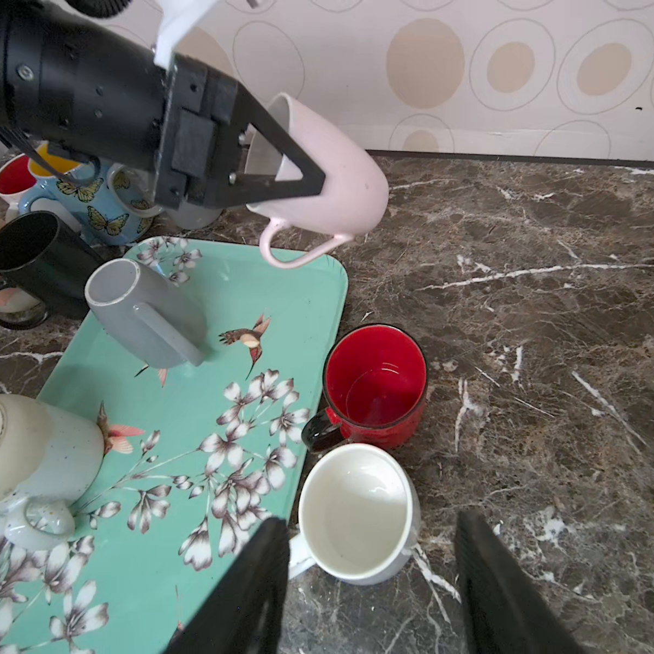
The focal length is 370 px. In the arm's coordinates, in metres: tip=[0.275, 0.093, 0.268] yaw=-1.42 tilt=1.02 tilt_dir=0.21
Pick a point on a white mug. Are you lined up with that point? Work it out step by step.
White mug: pixel (359, 505)
Going straight down, the gripper lands at: (396, 553)
Error right in the picture ~ -0.026 m
Error up in the picture ~ 0.028 m
Picture right, in the arm's axes = (cos(yaw), sin(yaw)) = (cos(-1.42), sin(-1.42)) = (0.150, -0.989)
Picture up, in the arm's axes = (-sin(yaw), cos(yaw)) = (0.989, 0.150)
Move = error right * picture right + error up * picture up = -0.026 * (0.150, -0.989) + 0.028 * (0.989, 0.150) = (0.024, 0.030) m
Target = tip + move = (0.275, 0.093) + (0.024, 0.030) = (0.299, 0.123) m
Distance to move = sqrt(0.024**2 + 0.030**2) = 0.038 m
Lined up (within 0.02 m)? 0.038 >= 0.02, so no
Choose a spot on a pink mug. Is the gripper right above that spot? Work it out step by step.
Pink mug: pixel (341, 212)
Going straight down, the gripper lands at: (396, 553)
Error right in the picture ~ -0.034 m
Error up in the picture ~ 0.213 m
Picture right, in the arm's axes = (cos(yaw), sin(yaw)) = (cos(-1.42), sin(-1.42)) = (0.150, -0.989)
Picture up, in the arm's axes = (-sin(yaw), cos(yaw)) = (0.989, 0.150)
Move = error right * picture right + error up * picture up = -0.034 * (0.150, -0.989) + 0.213 * (0.989, 0.150) = (0.206, 0.066) m
Target = tip + move = (0.275, 0.093) + (0.206, 0.066) = (0.481, 0.159) m
Distance to move = sqrt(0.206**2 + 0.066**2) = 0.216 m
Lined up (within 0.02 m)? 0.216 >= 0.02, so no
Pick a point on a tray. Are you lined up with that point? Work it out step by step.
Tray: pixel (204, 459)
Going straight down, the gripper lands at: (396, 553)
Error right in the picture ~ -0.191 m
Error up in the picture ~ 0.075 m
Picture right, in the arm's axes = (cos(yaw), sin(yaw)) = (cos(-1.42), sin(-1.42)) = (0.150, -0.989)
Picture up, in the arm's axes = (-sin(yaw), cos(yaw)) = (0.989, 0.150)
Move = error right * picture right + error up * picture up = -0.191 * (0.150, -0.989) + 0.075 * (0.989, 0.150) = (0.046, 0.200) m
Target = tip + move = (0.275, 0.093) + (0.046, 0.200) = (0.321, 0.293) m
Distance to move = sqrt(0.046**2 + 0.200**2) = 0.205 m
Lined up (within 0.02 m)? 0.205 >= 0.02, so no
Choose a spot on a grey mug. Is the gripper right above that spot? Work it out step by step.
Grey mug: pixel (145, 312)
Going straight down, the gripper lands at: (396, 553)
Error right in the picture ~ -0.231 m
Error up in the picture ~ 0.181 m
Picture right, in the arm's axes = (cos(yaw), sin(yaw)) = (cos(-1.42), sin(-1.42)) = (0.150, -0.989)
Picture up, in the arm's axes = (-sin(yaw), cos(yaw)) = (0.989, 0.150)
Move = error right * picture right + error up * picture up = -0.231 * (0.150, -0.989) + 0.181 * (0.989, 0.150) = (0.144, 0.256) m
Target = tip + move = (0.275, 0.093) + (0.144, 0.256) = (0.419, 0.349) m
Distance to move = sqrt(0.144**2 + 0.256**2) = 0.294 m
Lined up (within 0.02 m)? 0.294 >= 0.02, so no
